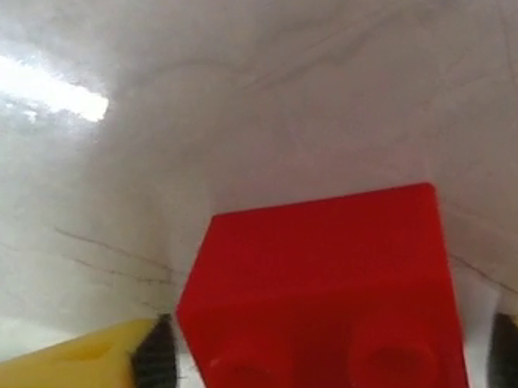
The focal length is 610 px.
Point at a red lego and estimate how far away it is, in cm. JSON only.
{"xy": [320, 323], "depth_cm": 6.9}
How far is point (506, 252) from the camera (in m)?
0.085
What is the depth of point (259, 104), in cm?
7.8
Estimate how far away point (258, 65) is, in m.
0.076
